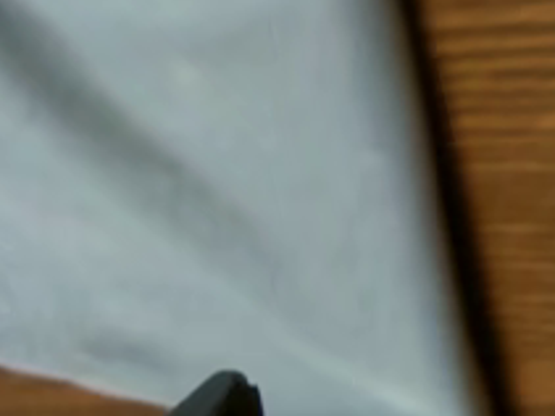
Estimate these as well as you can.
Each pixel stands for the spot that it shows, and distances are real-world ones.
1. Now find how far the spot at (280, 35) is from the spot at (6, 35).
10.2 centimetres.
2. Has the spot at (17, 406) got more than 30 centimetres of space between it and the camera?
Yes.
3. Can you tell if the spot at (6, 35) is closer to the camera than the spot at (451, 364)?
No.
4. In this image, is the spot at (330, 327) over 10 centimetres away from the camera?
Yes.
5. Quick one: depth of the spot at (82, 238)?
26.3 centimetres.
6. Let me know the depth of the spot at (301, 190).
18.6 centimetres.
7. Estimate, in the real 3D scene, the distance from the spot at (451, 364) to the spot at (17, 406).
25.0 centimetres.
8. What's the as-the-crow-flies distance from the spot at (82, 238) to the spot at (330, 327)?
9.7 centimetres.
